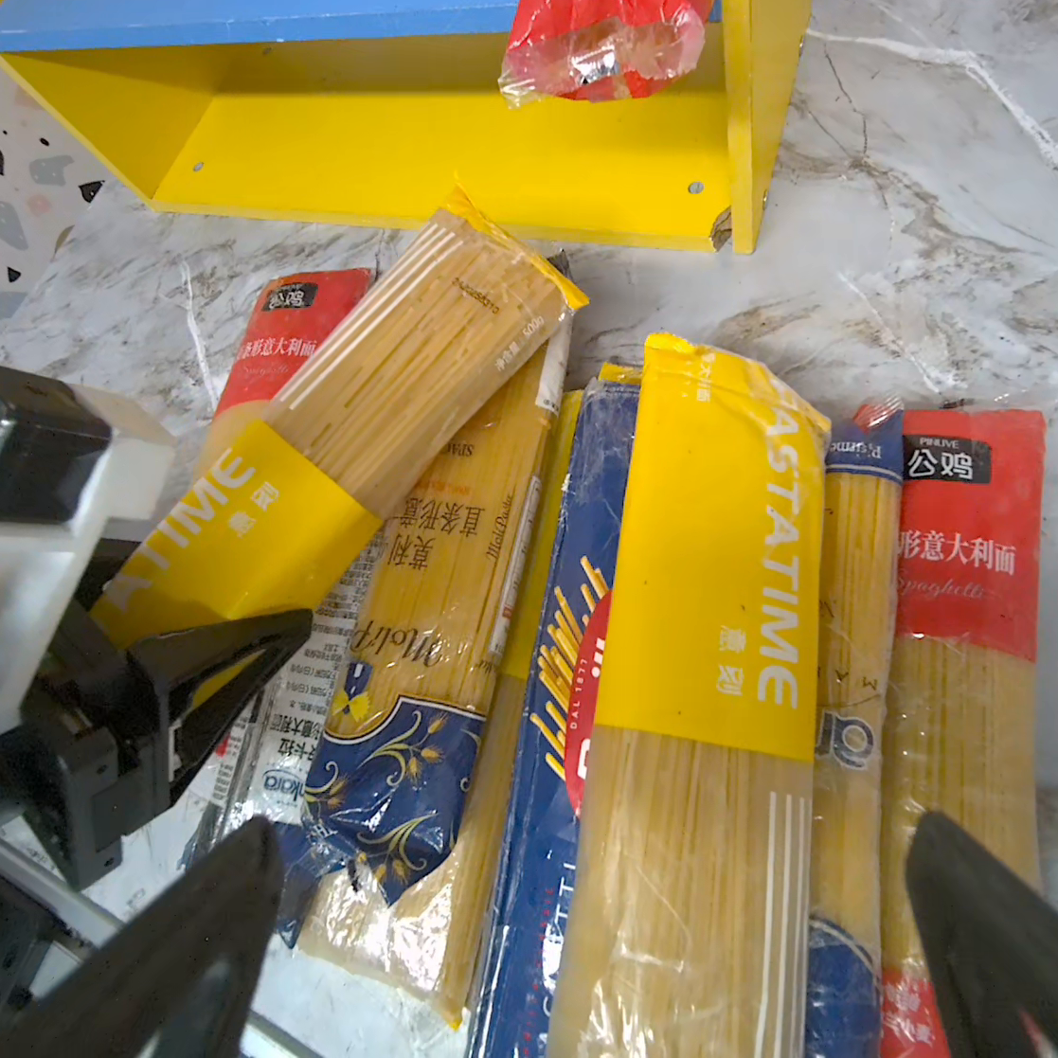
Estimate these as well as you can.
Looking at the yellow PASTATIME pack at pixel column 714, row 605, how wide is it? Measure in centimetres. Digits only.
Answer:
7.7
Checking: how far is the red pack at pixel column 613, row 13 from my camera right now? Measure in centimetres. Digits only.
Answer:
23.0
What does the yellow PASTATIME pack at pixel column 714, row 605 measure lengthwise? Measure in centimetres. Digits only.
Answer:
14.3
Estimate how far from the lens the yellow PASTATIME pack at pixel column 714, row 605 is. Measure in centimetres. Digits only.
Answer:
23.2
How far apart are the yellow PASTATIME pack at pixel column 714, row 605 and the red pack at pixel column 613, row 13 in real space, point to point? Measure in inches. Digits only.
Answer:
8.0
